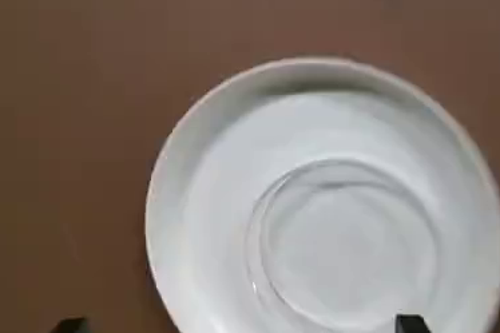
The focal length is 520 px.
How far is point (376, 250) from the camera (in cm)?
27.4
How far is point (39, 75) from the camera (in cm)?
32.4
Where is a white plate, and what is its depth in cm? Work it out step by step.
Pixel: (322, 205)
Edges: (178, 326), (474, 144)
Span in the image = sqrt((474 - 178)**2 + (326 - 144)**2) = 347 px
Physical span ~ 19.2 cm
Distance from the camera = focal length * physical span / span in the image = 520 * 19.2 / 347 = 28.8 cm
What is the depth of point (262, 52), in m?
0.282
